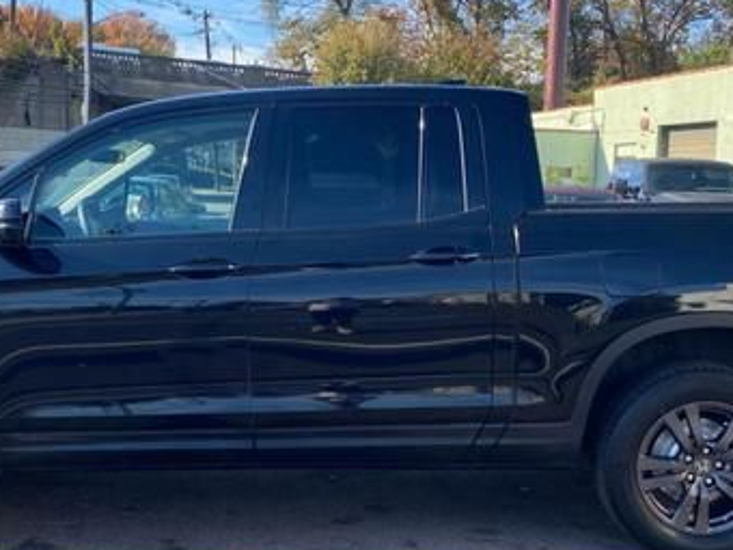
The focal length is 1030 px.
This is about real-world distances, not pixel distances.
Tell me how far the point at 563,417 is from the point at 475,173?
1.11 metres

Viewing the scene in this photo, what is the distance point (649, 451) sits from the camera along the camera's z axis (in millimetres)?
4460

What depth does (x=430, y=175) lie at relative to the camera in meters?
4.45

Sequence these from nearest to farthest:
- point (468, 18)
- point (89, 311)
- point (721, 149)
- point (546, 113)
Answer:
point (89, 311)
point (721, 149)
point (546, 113)
point (468, 18)

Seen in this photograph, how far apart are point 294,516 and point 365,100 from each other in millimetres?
2029

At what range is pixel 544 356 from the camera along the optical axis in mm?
4386

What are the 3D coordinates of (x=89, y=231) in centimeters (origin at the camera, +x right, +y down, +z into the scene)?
(-117, -18, 434)

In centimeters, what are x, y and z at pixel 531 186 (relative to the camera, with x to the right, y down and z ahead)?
(71, -38, 448)

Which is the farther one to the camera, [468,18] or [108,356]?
[468,18]

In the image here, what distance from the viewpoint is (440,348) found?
14.2 feet

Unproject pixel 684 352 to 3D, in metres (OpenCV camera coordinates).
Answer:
(1.40, 0.34, 4.59)

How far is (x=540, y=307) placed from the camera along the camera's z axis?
14.3 ft

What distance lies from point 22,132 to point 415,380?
58.3 meters

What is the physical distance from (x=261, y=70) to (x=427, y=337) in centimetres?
6604

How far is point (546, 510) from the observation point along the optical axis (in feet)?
17.0

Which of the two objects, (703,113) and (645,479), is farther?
(703,113)

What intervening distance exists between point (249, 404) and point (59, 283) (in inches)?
36.7

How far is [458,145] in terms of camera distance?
4.49 m

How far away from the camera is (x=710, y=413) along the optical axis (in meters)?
4.49

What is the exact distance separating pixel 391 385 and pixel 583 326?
84 cm

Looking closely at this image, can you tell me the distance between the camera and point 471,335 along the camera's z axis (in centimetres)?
433

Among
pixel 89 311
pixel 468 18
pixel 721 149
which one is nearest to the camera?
pixel 89 311

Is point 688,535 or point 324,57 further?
point 324,57
